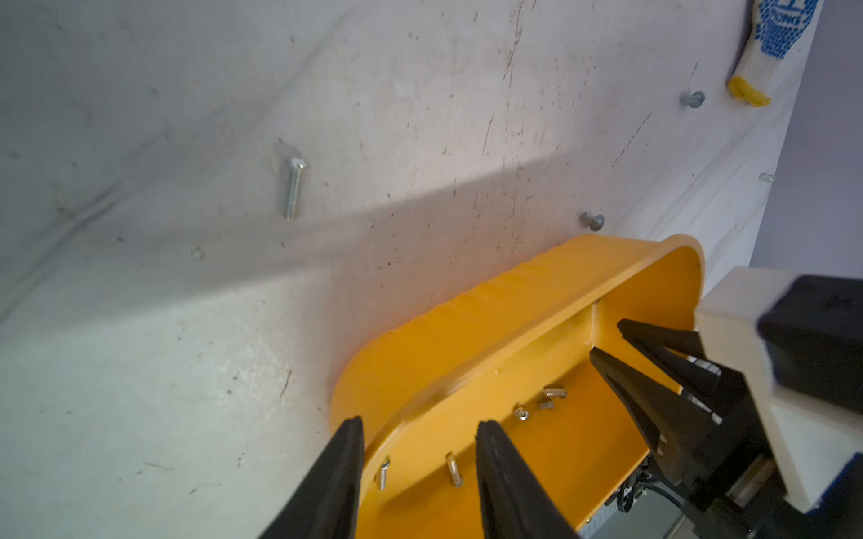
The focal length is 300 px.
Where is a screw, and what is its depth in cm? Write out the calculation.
Position in the image: (298, 165)
Endpoints: (285, 216), (300, 158)
Size in the image = √((300 - 285)² + (216 - 158)²) = 60 px
True size ≈ 2.3 cm
Depth = focal length · true size / size in the image = 300 · 2.3 / 60 = 11.5 cm
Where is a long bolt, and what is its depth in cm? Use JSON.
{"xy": [456, 478], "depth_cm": 20.2}
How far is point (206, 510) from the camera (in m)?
0.140
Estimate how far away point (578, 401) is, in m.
0.249
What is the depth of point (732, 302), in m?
0.120
